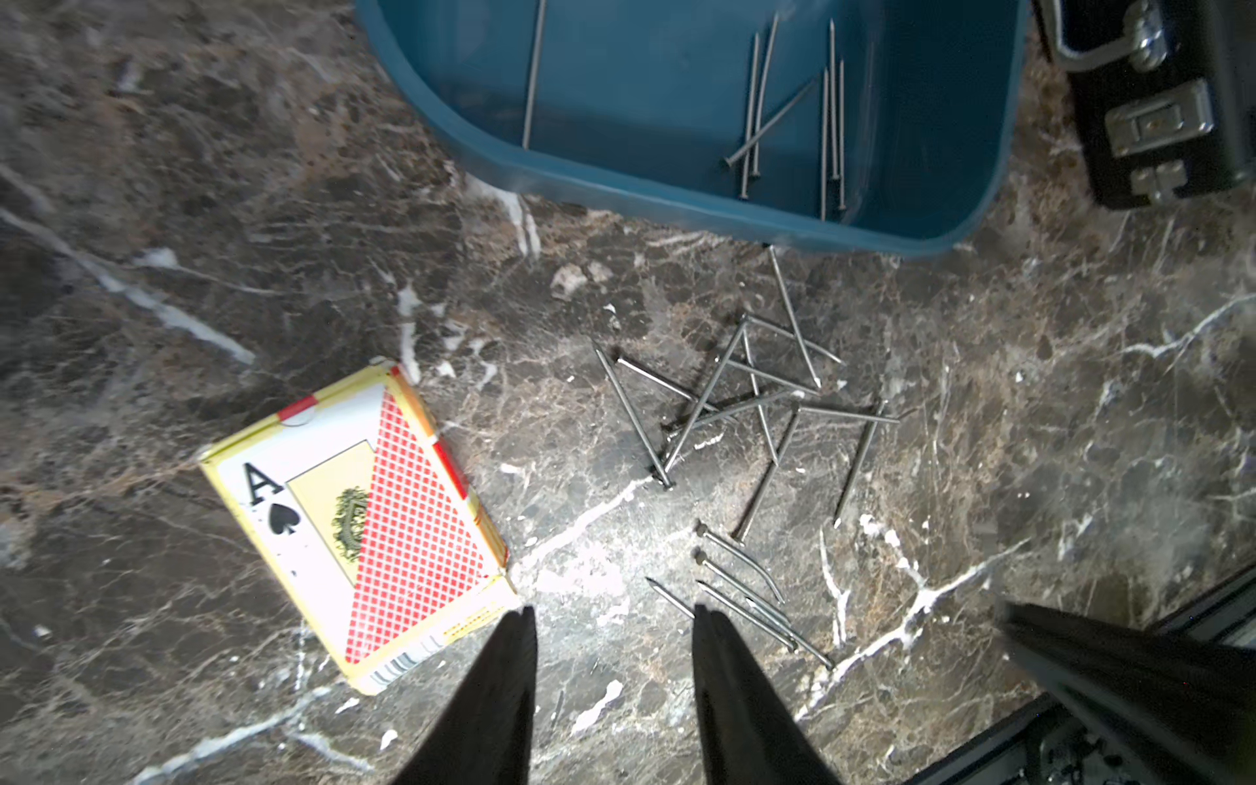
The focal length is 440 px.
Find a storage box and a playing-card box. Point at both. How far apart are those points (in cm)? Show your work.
Storage box: pixel (679, 102), depth ≈ 20.3 cm
Playing-card box: pixel (360, 517), depth ≈ 16.1 cm
Difference across the image ≈ 20.7 cm
Depth difference = 20.3 - 16.1 = 4.2 cm
Distance = √(difference across the image² + depth difference²) = √(20.7² + 4.2²) = 21.1 cm
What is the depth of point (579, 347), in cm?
20.0
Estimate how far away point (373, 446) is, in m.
0.160
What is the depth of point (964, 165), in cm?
19.0
